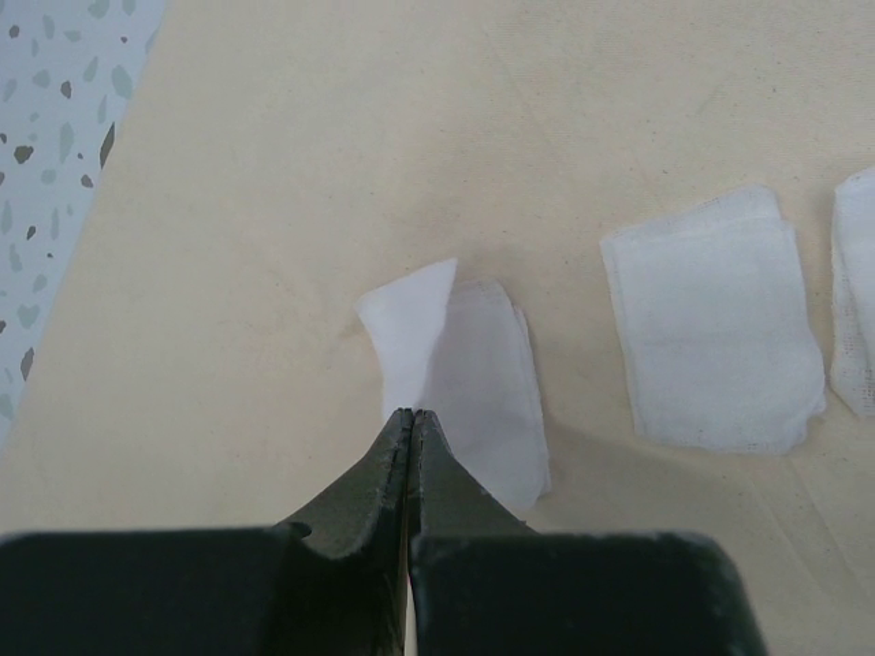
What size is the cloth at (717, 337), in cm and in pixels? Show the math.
Physical size: about 7.2 cm
Opposite edges: (694, 209), (739, 451)
Apparent size = sqrt((739 - 694)^2 + (451 - 209)^2) = 246 px
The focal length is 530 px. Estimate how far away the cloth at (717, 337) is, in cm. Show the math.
Depth = focal length * physical size / apparent size = 530 * 7.2 / 246 = 15.5 cm
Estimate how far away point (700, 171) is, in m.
0.158
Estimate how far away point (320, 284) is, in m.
0.218
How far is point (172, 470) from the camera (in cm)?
25.7
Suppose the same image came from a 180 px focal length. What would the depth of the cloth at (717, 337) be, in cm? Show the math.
Depth = focal length * physical size / apparent size = 180 * 7.2 / 246 = 5.3 cm
